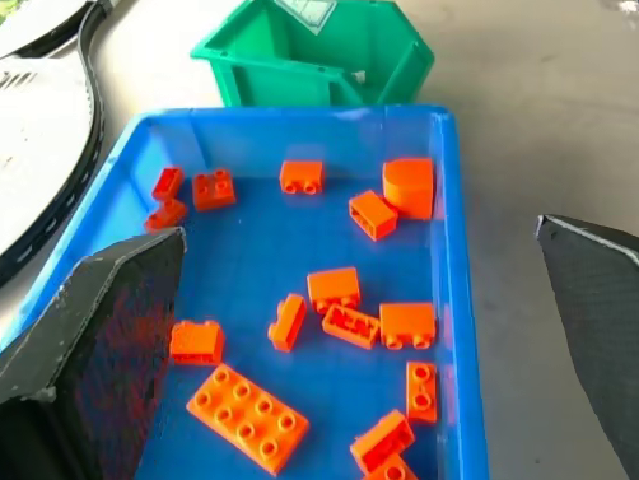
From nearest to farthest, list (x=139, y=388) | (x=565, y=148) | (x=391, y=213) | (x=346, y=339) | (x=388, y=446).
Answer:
1. (x=139, y=388)
2. (x=388, y=446)
3. (x=346, y=339)
4. (x=391, y=213)
5. (x=565, y=148)

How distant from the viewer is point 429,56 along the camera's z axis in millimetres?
409

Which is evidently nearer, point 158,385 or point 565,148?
point 158,385

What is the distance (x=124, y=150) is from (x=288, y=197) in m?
0.118

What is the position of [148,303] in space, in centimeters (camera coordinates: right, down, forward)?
(-2.7, 1.0, 8.1)

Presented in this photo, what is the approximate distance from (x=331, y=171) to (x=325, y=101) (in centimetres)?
5.1

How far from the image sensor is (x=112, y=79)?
511 millimetres

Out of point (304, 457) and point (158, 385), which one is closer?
point (158, 385)

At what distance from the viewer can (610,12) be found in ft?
1.589

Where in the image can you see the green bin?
(317, 61)

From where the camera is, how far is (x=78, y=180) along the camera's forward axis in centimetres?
39.4

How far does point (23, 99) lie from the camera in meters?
0.495

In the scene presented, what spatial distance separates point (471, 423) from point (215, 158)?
0.258 metres

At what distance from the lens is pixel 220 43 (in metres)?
0.400

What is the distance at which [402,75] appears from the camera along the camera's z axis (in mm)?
390

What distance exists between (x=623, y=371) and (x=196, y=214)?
0.326m

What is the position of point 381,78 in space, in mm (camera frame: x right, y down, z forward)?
(55, -144, 440)

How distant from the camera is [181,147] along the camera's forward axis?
1.212ft

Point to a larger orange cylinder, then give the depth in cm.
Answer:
[407, 183], 32.0 cm
